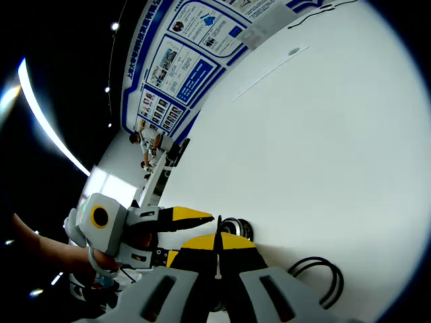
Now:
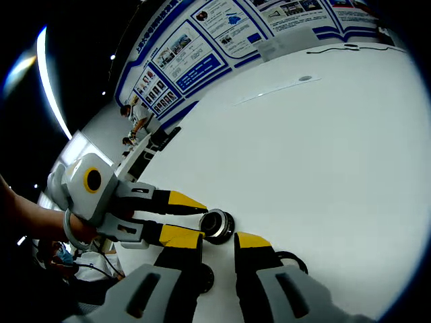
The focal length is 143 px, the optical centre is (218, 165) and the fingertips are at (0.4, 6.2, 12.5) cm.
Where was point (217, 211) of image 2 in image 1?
[231, 220]
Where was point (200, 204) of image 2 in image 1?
[205, 213]
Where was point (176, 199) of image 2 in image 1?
[180, 214]
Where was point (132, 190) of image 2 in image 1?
[140, 215]
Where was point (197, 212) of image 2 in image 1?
[203, 221]
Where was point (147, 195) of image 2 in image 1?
[153, 217]
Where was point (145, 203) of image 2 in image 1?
[153, 225]
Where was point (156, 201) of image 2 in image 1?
[162, 220]
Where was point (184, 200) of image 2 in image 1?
[188, 213]
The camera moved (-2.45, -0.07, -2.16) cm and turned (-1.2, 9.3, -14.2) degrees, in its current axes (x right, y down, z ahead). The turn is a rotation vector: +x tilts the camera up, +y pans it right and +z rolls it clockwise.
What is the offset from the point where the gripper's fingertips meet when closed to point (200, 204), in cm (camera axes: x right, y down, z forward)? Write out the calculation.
Same point in image 1: (205, 213)
Lens distortion: small
With the camera's turn undone = (205, 213) rotated by (1.2, -9.3, 14.2) degrees = (170, 204)
Parallax in x = 170 - 200 = -30 px
Pixels from centre = 170 - 218 = -48 px
Depth = (focal length * move right - pixels from centre * move ahead) / parallax = (143 * (-2.45) - (-48) * (-2.16)) / (-30) = (-350.35 - 103.68) / (-30) = -454.03 / (-30) = 15.1 cm
Right of the camera = (x - centre x) * depth / focal length = (200 - 218) * 15.1 / 143 = -1.9 cm
Down from the camera = (y - centre y) * depth / focal length = (204 - 165) * 15.1 / 143 = 4.1 cm
Offset = (right, down, depth) - fingertips = (-1.9, 4.1, 15.1) - (0.4, 6.2, 12.5) = (-2.3, -2.1, 2.6) cm
If I closed now, would that point be between the fingertips? no
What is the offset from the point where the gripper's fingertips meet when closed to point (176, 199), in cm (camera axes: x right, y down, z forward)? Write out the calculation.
Same point in image 1: (180, 214)
Lens distortion: small
With the camera's turn undone = (180, 214) rotated by (1.2, -9.3, 14.2) degrees = (143, 199)
Parallax in x = 143 - 176 = -33 px
Pixels from centre = 143 - 218 = -75 px
Depth = (focal length * move right - pixels from centre * move ahead) / parallax = (143 * (-2.45) - (-75) * (-2.16)) / (-33) = (-350.35 - 162) / (-33) = -512.35 / (-33) = 15.5 cm
Right of the camera ≈ -4.8 cm
Down from the camera ≈ 3.8 cm
Offset = (right, down, depth) - fingertips = (-4.8, 3.8, 15.5) - (0.4, 6.2, 12.5) = (-5.2, -2.4, 3.0) cm
If I closed now, would that point be between the fingertips? no
